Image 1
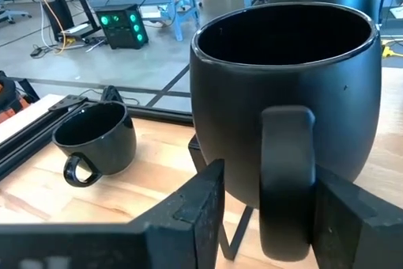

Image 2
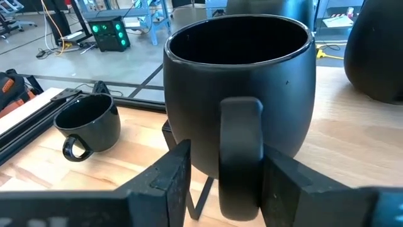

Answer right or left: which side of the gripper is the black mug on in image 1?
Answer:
left
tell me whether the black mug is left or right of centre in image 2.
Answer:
left
